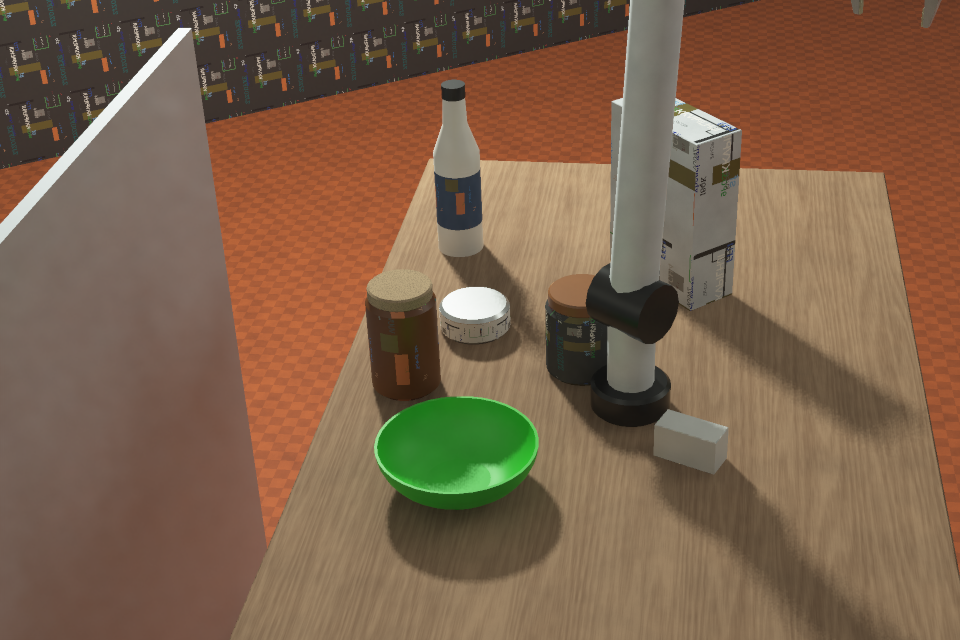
If I'm looking through this camera, how far away is the bottle @ 457,177?
[a] 0.86 m
[b] 0.40 m
[c] 1.88 m
Answer:
c
i need the depth for the box @ 690,441
[a] 0.78 m
[b] 0.40 m
[c] 1.52 m
[d] 0.20 m
Answer:
c
What's the distance from my viewpoint to the bowl @ 456,451?
[a] 0.76 m
[b] 1.57 m
Answer:
b
The point at 837,185 further away than the point at 401,400?
[a] No
[b] Yes
Answer:
b
Estimate depth: the can @ 474,315.
[a] 0.67 m
[b] 2.82 m
[c] 1.08 m
[d] 1.75 m
Answer:
d
Check which of the point at 711,451 and the point at 834,325 is farther from the camera.
[a] the point at 834,325
[b] the point at 711,451
Answer:
a
I want to know how far the point at 705,232 is from the camera.
[a] 1.07 m
[b] 1.76 m
Answer:
b
